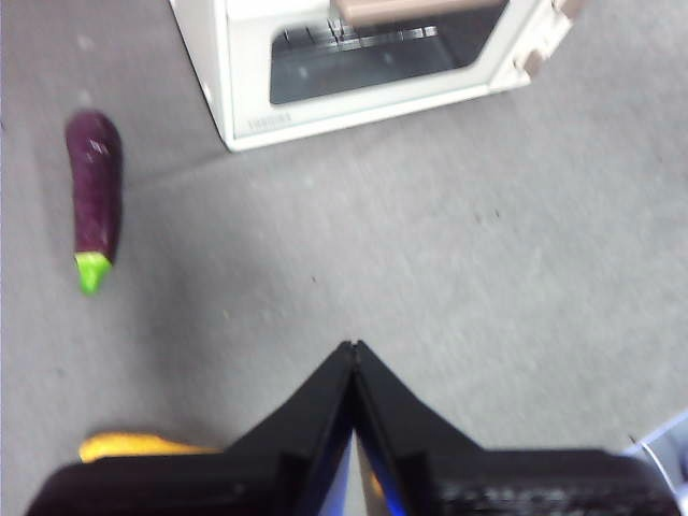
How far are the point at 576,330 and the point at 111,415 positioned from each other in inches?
16.86

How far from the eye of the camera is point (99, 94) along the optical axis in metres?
0.506

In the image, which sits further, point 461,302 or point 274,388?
point 461,302

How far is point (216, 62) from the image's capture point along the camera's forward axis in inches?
15.04

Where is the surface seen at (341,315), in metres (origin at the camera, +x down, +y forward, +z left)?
(0.053, 0.453, 0.010)

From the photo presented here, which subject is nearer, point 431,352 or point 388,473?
point 388,473

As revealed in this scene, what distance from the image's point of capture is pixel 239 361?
1.379 feet

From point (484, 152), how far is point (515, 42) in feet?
0.386

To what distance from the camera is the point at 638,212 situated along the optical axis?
0.562 metres

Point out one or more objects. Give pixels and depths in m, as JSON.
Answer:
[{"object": "oven", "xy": [367, 65], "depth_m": 0.474}, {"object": "eggplant", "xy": [95, 192], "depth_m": 0.426}]

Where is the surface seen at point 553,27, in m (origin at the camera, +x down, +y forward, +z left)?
(-0.230, 0.487, -0.200)

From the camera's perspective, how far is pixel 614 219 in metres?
0.552

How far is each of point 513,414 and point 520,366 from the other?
0.046 meters

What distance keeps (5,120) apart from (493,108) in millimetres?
522

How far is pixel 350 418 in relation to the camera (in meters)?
0.114

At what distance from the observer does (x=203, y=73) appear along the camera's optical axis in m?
0.454

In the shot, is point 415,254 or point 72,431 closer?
point 72,431

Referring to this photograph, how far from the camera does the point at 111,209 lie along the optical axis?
0.432 metres
